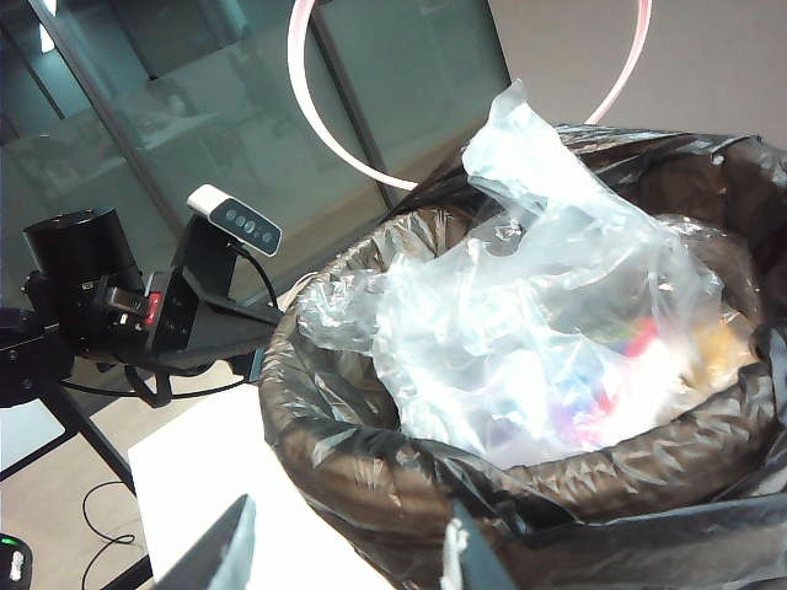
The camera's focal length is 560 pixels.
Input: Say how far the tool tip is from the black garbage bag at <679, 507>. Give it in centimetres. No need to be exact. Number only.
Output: 9
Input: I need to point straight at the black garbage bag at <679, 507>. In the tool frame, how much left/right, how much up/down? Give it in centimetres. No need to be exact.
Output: right by 8 and down by 4
